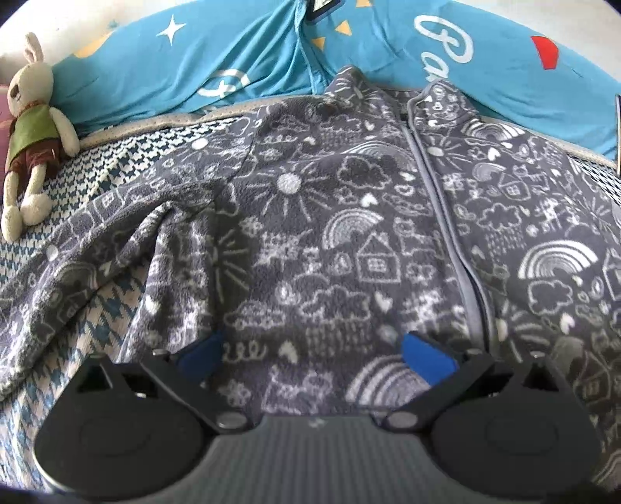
Query: Using depth, how far is point column 77, row 304 from point column 294, row 206? Answer in a sentence.
Result: It comes to 17.3 centimeters.
Query: Answer this for the image: point column 330, row 398 closer to the camera than point column 520, row 378? Write 1 for yes and 0 for no.
Result: 0
Query: How far is point column 489, row 318 beyond point column 435, row 368 as seen from the camera? Answer in a sentence.
Result: My estimate is 3.2 centimeters.
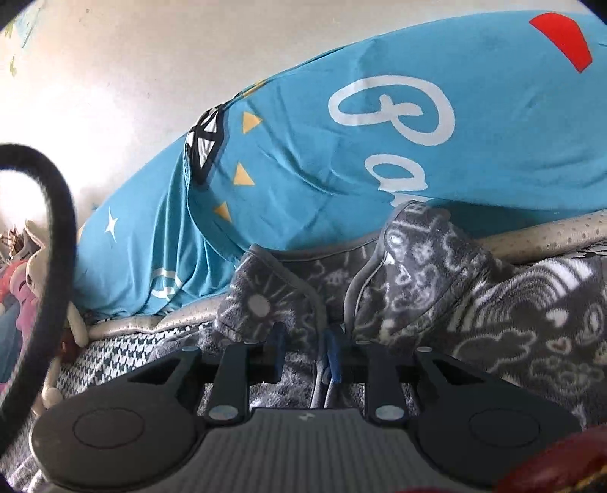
Query: Using depth, how far is point column 231, row 208 from point column 330, row 107? Answer in a sentence.
Result: It comes to 11.1 centimeters.
Query: Answer this for the image: point column 287, row 469 closer to the camera than point column 461, row 94? Write 1 for yes and 0 for no.
Result: 1
Query: How far is point column 231, row 208 beyond point column 484, row 420 as seen from the camera? Answer in a sentence.
Result: My estimate is 18.0 centimeters.
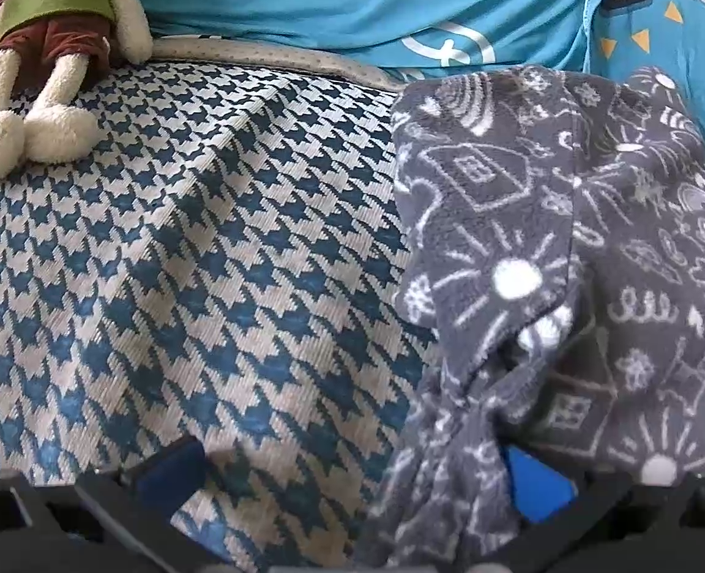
Query: Using depth, how far is point column 37, row 117 from point column 398, row 438? Answer in a sentence.
Result: It comes to 26.6 centimeters.
Query: Answer this for the image: point column 550, row 121 closer to the camera than point column 533, row 200? Write 1 for yes and 0 for no.
Result: 0
Query: How far is point column 120, row 48 beyond point column 524, row 428 as seen from the camera? Answer in a sentence.
Result: My estimate is 17.4 centimeters.
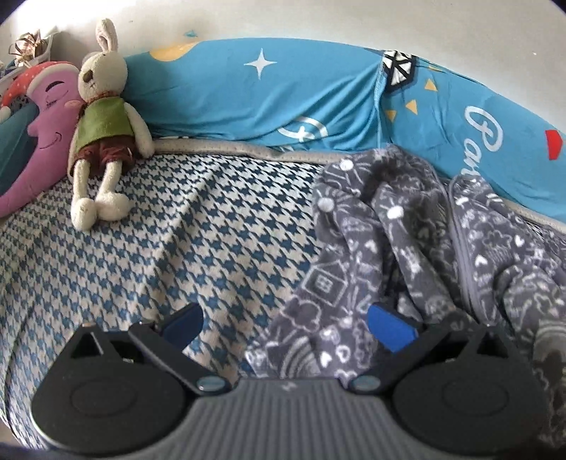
Query: Using depth, how far is point column 164, row 265 from point column 124, row 156? Answer in a sentence.
Result: It comes to 19.7 centimeters.
Query: Answer this for the image: point column 463, row 298 closer to the camera than point column 124, row 156? Write 1 for yes and 0 for no.
Result: 1
Query: How far is point column 156, row 149 beyond point column 445, row 235 as seen from the camera? Answer in a sentence.
Result: My estimate is 13.6 centimeters.
